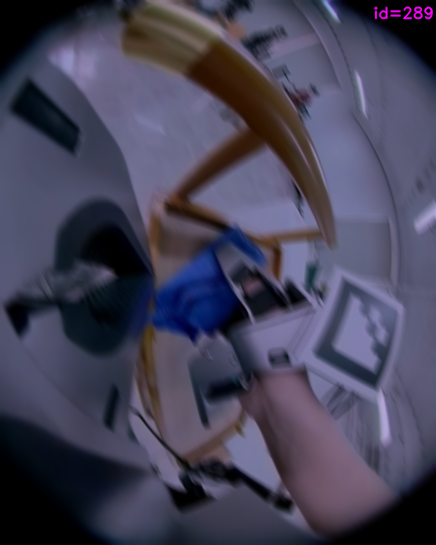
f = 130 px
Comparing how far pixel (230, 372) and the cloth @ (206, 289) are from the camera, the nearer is pixel (230, 372).
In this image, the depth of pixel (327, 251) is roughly two hundred seventy-five centimetres.
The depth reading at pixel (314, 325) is seven centimetres.
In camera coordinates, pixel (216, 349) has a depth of eleven centimetres.
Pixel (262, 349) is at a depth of eight centimetres.
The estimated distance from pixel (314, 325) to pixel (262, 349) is four centimetres.
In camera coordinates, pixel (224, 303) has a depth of fourteen centimetres.
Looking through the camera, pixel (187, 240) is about fifteen centimetres away.
